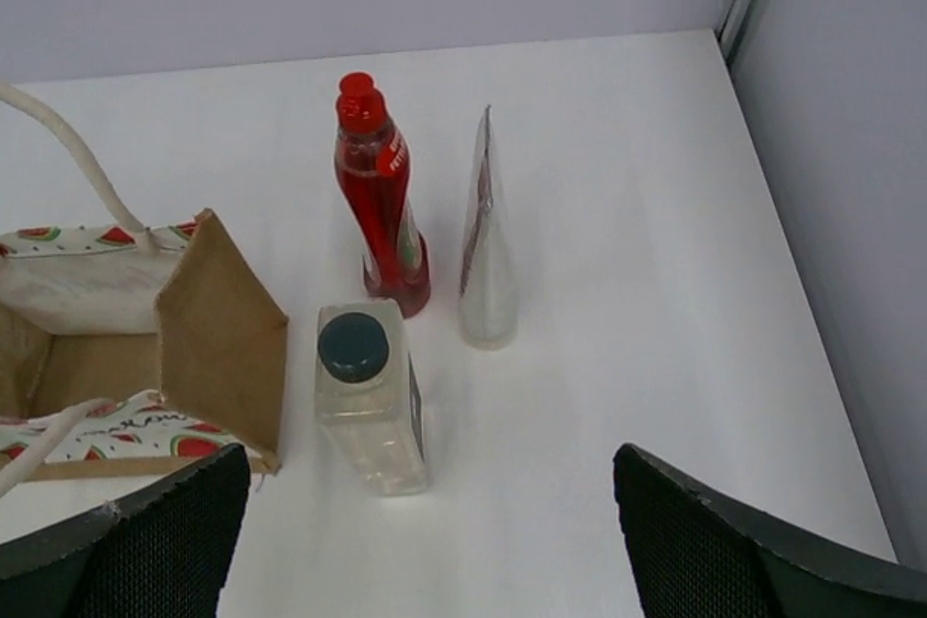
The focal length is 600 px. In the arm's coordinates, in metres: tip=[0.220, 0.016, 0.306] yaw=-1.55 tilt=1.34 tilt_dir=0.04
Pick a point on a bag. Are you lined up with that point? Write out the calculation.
Bag: at (180, 372)
Going straight down, the gripper lands at: (461, 592)
Offset right in the image ~ -0.157 m
Offset up in the image ~ 0.104 m
Image right, in the arm's axes = (cos(yaw), sin(yaw)) = (cos(-1.55), sin(-1.55)) = (0.021, -1.000)
Image up, in the arm's axes = (-sin(yaw), cos(yaw)) = (1.000, 0.021)
Move = offset right * image right + offset up * image up = -0.157 * (0.021, -1.000) + 0.104 * (1.000, 0.021) = (0.101, 0.159) m
Target = tip + move = (0.220, 0.016) + (0.101, 0.159) = (0.321, 0.175) m
Length of the move = sqrt(0.101**2 + 0.159**2) = 0.188 m
Lined up (within 0.02 m)? 0.188 >= 0.02, so no
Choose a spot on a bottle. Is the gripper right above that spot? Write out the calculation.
Bottle: at (370, 148)
Going straight down, the gripper lands at: (461, 592)
Offset right in the image ~ -0.048 m
Offset up in the image ~ 0.237 m
Image right, in the arm's axes = (cos(yaw), sin(yaw)) = (cos(-1.55), sin(-1.55)) = (0.021, -1.000)
Image up, in the arm's axes = (-sin(yaw), cos(yaw)) = (1.000, 0.021)
Move = offset right * image right + offset up * image up = -0.048 * (0.021, -1.000) + 0.237 * (1.000, 0.021) = (0.236, 0.053) m
Target = tip + move = (0.220, 0.016) + (0.236, 0.053) = (0.456, 0.069) m
Length of the move = sqrt(0.236**2 + 0.053**2) = 0.242 m
Lined up (within 0.02 m)? 0.242 >= 0.02, so no
